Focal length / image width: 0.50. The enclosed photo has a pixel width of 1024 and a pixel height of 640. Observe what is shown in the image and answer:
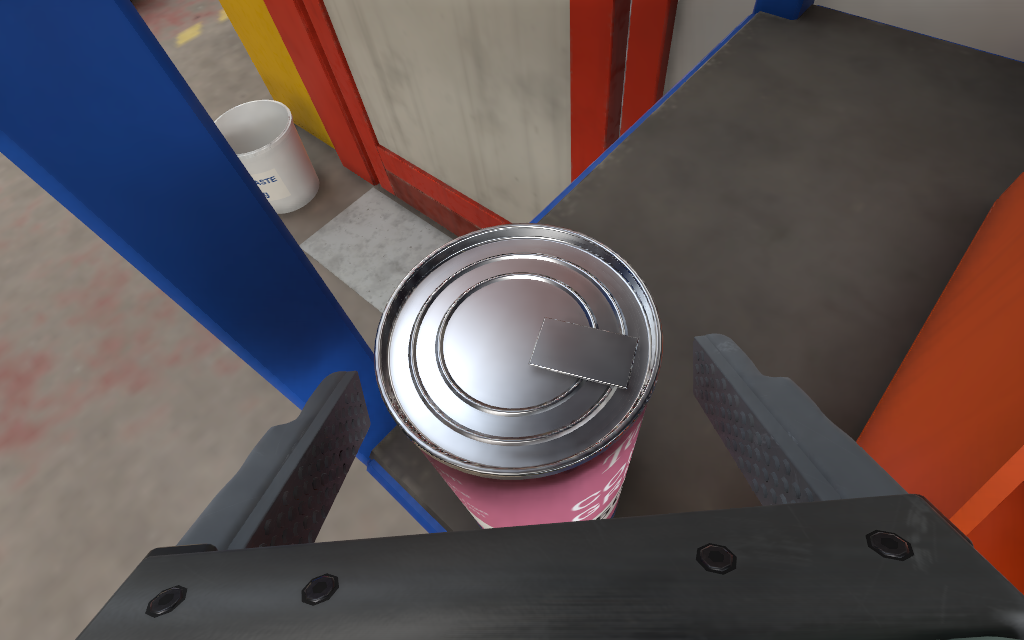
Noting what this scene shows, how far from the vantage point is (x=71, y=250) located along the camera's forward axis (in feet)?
5.272

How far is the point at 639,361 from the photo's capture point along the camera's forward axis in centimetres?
12.7

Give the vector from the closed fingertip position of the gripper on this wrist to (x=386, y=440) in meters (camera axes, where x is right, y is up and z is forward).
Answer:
(-0.066, -0.040, 0.094)

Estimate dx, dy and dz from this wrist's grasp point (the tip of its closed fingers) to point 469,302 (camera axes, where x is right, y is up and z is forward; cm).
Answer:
(-1.6, 2.4, -2.2)

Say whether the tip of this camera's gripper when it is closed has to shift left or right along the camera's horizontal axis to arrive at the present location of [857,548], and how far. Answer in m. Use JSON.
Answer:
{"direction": "right", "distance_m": 0.038}

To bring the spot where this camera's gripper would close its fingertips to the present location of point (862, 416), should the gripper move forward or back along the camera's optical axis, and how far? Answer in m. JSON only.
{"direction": "forward", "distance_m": 0.076}

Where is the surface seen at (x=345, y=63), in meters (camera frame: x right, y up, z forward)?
(-0.385, 0.594, 1.214)

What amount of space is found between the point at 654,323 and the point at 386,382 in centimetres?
6.7

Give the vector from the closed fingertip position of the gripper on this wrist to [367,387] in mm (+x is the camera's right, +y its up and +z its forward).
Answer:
(-66, -10, 60)

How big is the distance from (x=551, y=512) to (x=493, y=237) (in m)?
0.079

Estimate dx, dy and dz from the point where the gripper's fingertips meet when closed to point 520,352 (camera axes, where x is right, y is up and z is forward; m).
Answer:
(-0.002, 0.011, -0.032)

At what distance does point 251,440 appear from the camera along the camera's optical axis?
1213mm

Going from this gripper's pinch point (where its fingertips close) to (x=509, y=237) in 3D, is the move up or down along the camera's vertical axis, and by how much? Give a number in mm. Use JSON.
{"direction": "up", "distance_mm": 43}

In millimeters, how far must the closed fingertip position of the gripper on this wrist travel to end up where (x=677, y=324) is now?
139

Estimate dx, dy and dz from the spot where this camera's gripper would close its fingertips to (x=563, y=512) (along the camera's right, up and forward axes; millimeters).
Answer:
(10, -36, -12)

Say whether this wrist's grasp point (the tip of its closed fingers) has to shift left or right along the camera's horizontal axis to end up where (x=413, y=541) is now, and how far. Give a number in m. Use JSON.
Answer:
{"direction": "left", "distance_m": 0.018}

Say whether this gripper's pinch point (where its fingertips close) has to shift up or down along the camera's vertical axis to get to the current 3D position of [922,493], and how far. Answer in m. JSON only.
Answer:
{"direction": "down", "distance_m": 0.025}

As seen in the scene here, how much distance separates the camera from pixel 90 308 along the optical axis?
4.841 feet

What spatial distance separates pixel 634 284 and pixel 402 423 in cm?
6.8

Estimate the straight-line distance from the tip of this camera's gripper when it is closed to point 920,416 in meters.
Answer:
0.133
